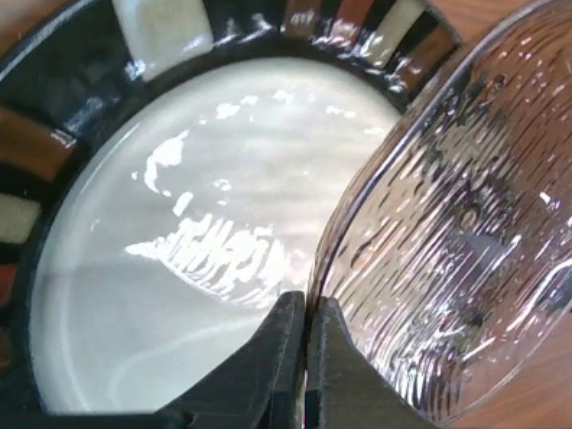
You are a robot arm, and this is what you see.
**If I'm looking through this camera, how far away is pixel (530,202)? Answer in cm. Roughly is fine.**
18

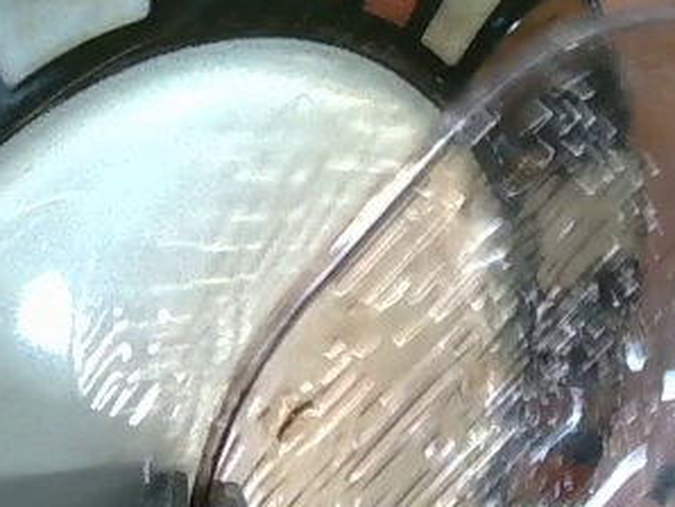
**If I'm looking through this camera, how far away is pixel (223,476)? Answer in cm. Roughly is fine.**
15

